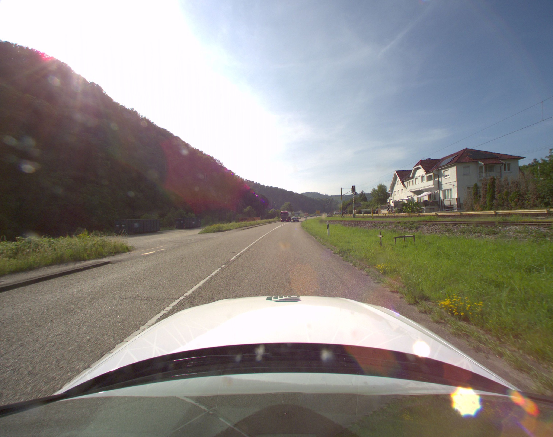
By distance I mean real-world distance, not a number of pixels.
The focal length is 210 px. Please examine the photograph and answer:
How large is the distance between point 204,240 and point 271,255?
8.07 metres

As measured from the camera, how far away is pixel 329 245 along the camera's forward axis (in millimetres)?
10677

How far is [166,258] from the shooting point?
328 inches

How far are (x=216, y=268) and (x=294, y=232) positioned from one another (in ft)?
53.0

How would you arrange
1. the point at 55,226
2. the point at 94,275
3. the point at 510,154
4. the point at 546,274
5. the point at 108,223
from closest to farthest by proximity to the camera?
the point at 546,274
the point at 94,275
the point at 510,154
the point at 55,226
the point at 108,223

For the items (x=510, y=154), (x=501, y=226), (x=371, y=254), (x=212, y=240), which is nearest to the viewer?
(x=371, y=254)

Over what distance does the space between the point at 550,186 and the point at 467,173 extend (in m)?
20.4

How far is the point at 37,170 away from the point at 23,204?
1508 cm

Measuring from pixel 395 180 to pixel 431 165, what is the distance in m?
16.5

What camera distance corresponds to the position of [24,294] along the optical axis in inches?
171

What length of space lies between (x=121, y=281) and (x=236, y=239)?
1023 centimetres

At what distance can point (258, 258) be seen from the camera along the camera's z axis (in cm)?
802

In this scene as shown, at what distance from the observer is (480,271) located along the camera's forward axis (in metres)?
4.12

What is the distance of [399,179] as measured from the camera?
188ft

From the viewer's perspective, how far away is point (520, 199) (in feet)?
69.3

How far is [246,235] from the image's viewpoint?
1902 centimetres

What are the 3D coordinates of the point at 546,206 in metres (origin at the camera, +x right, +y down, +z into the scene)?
(24.50, -0.94, 19.02)

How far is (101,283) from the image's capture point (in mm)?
5086

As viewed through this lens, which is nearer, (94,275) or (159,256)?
(94,275)

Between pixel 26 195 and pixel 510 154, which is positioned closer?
pixel 510 154

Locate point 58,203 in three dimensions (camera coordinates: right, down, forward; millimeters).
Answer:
(-70302, -4474, 65710)

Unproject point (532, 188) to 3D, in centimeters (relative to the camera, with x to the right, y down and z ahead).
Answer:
(2438, -272, 2000)

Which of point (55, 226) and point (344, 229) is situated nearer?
point (344, 229)
